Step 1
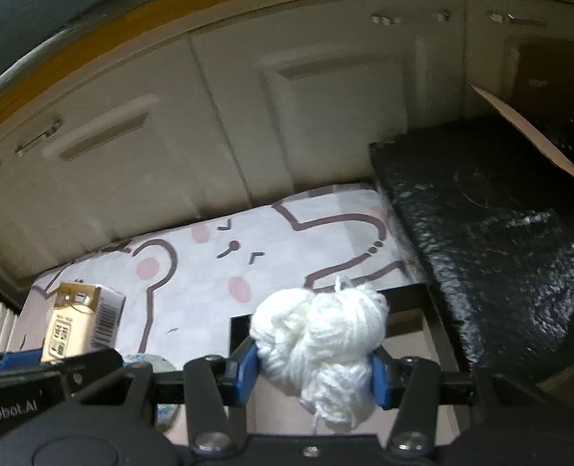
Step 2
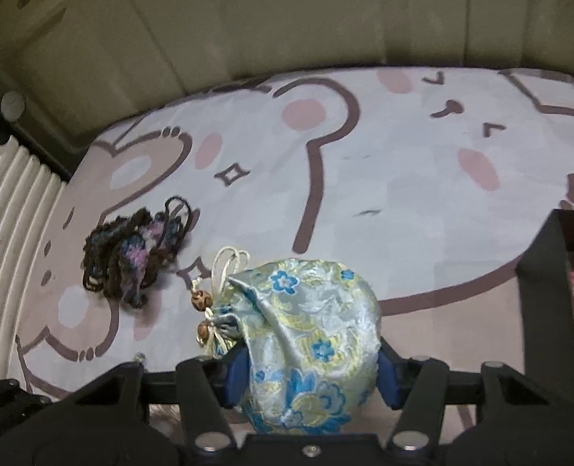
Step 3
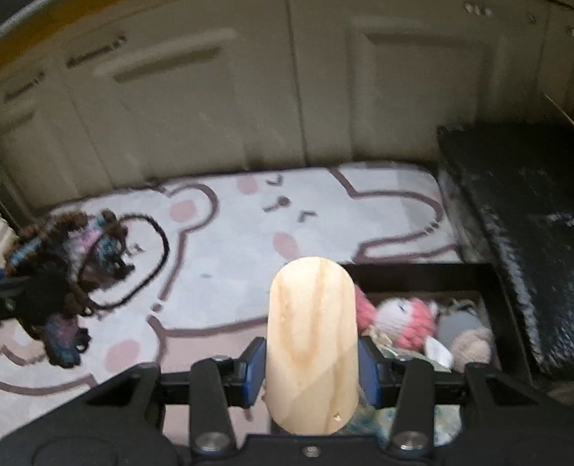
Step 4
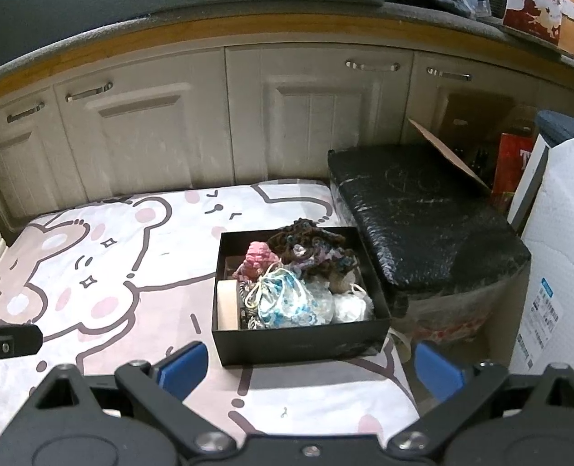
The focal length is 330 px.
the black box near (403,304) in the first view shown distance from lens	0.322m
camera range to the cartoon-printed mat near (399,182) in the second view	0.252m
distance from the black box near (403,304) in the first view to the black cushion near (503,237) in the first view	0.126m
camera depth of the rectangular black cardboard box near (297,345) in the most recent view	0.357m
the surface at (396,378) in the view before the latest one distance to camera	0.088m
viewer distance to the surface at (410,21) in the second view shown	0.282m
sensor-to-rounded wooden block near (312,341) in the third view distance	0.112m
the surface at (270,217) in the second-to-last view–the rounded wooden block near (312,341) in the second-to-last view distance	0.336m
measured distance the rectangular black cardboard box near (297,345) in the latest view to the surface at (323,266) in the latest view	0.101m
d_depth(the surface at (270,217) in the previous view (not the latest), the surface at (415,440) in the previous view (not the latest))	0.390m
